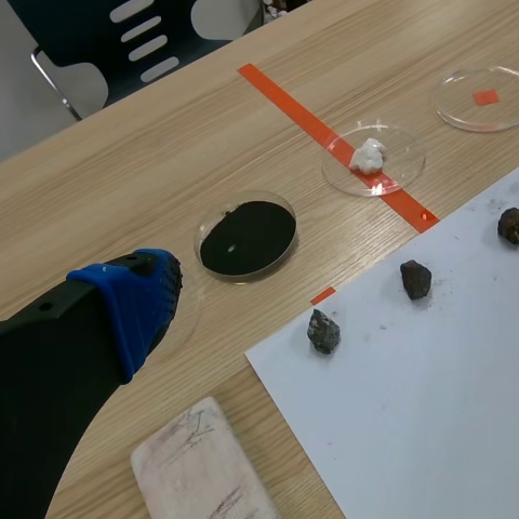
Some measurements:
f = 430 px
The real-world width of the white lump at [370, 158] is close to 2.7 cm.
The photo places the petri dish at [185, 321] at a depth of 32.4 cm.
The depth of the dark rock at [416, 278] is 29.1 cm.
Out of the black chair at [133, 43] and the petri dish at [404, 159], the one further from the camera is the black chair.
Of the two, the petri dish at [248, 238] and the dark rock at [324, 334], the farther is the petri dish.
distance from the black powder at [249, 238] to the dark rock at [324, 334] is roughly 11.6 cm
